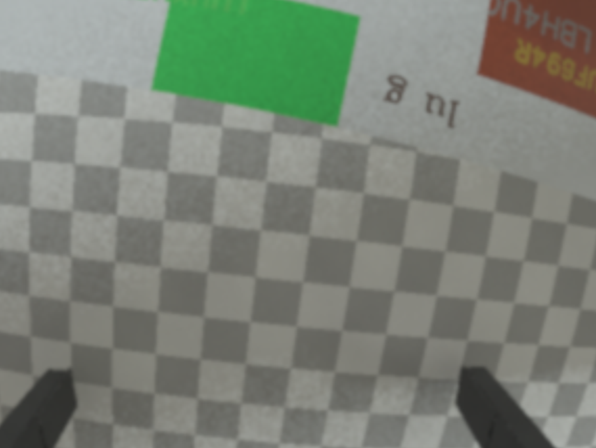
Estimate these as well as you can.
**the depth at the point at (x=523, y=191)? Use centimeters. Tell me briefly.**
The distance from the camera to the point at (x=523, y=191) is 11.6 centimeters.

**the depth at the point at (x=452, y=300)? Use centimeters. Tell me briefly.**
The distance from the camera to the point at (x=452, y=300) is 12.0 centimeters.

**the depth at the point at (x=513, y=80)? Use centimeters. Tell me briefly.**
The distance from the camera to the point at (x=513, y=80) is 11.1 centimeters.

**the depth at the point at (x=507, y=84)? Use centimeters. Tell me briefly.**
The distance from the camera to the point at (x=507, y=84) is 11.2 centimeters.

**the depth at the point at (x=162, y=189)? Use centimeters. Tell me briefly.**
The distance from the camera to the point at (x=162, y=189) is 11.0 centimeters.

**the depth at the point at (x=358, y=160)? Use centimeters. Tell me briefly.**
The distance from the camera to the point at (x=358, y=160) is 11.2 centimeters.

